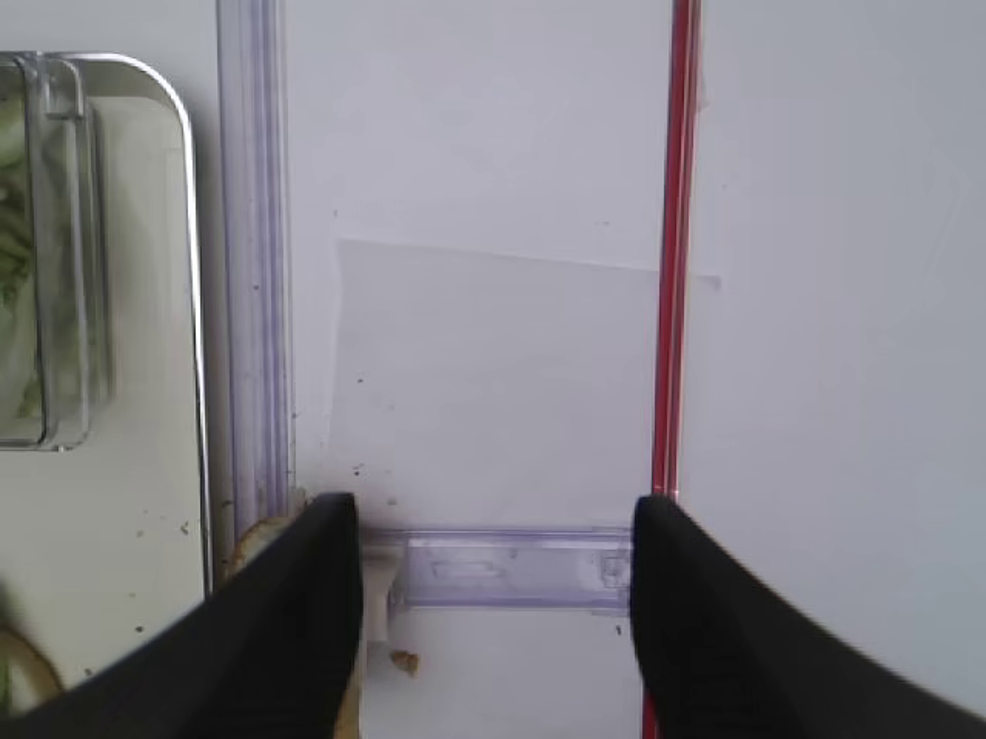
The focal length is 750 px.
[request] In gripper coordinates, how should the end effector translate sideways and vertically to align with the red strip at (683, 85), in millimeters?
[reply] 74 millimeters right, 60 millimeters up
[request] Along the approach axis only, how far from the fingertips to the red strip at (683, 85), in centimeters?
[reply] 21.5 centimeters
